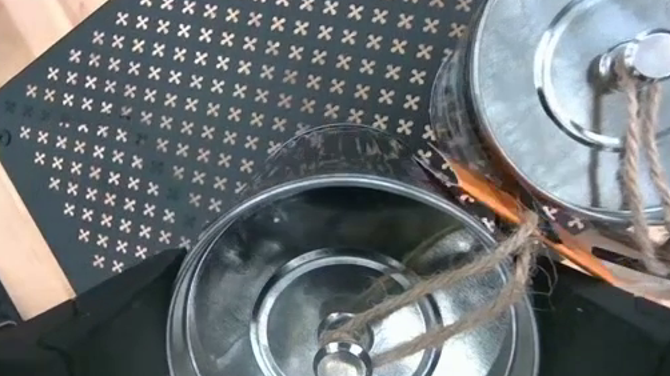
(1) Could you estimate how far the point at [174, 295] is from the camera? (Unit: centimetres)
Solution: 8.7 cm
(2) camera to the shiny silver candle stick holder located at [351, 319] distance pls
(Unit: centimetres)
Solution: 8.3 cm
(3) Verify: the point at [60, 71] has smaller depth from the camera than the point at [581, 218].
Solution: No
(4) Tell me the distance from the viewpoint to the point at [355, 300]. (Unit: centimetres)
Solution: 8.7 cm
